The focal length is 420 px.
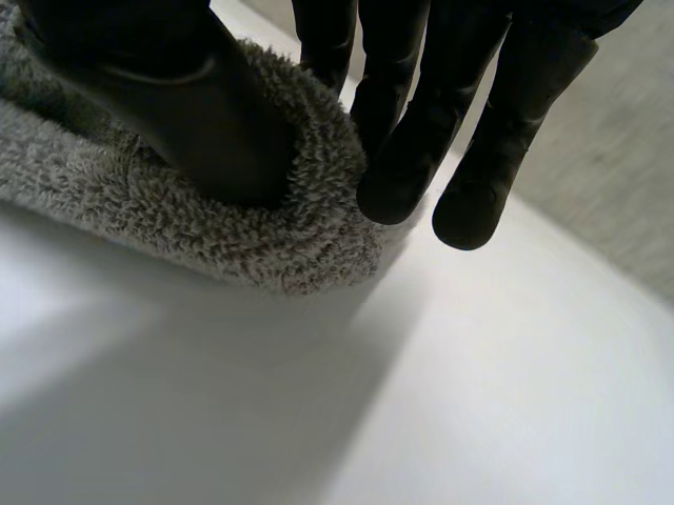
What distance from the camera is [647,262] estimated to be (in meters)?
0.58

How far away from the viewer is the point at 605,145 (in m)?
0.56

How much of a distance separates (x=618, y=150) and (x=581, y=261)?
16.5 centimetres

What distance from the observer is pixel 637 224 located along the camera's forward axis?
0.57m

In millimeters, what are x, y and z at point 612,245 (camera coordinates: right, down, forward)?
(403, -5, 594)

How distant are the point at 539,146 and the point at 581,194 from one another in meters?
0.09

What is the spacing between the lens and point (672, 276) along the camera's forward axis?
573 millimetres

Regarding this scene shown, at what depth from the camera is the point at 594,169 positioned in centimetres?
57.6

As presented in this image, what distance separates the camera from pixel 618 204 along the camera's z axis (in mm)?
576

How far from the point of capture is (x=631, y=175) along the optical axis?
1.836ft

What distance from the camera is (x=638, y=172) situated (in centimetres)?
55.5

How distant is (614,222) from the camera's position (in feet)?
1.92

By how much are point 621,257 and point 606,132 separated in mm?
180

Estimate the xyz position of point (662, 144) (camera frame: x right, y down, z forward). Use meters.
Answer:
(0.429, -0.136, 0.535)

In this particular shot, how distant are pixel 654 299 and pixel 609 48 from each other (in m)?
0.34

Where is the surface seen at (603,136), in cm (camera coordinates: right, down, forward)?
(36.9, -15.4, 56.0)
